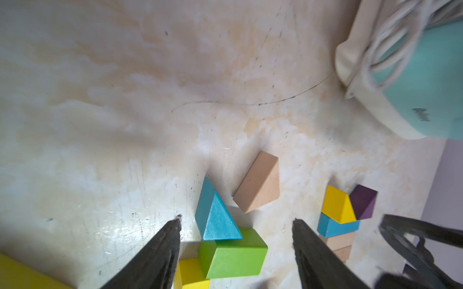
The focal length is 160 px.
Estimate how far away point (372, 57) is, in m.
0.134
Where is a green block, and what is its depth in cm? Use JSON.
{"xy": [229, 258], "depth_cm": 14.4}
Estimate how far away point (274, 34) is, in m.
0.164
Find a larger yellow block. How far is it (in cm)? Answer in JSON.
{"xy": [336, 209], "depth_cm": 22.7}
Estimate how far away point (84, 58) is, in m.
0.104
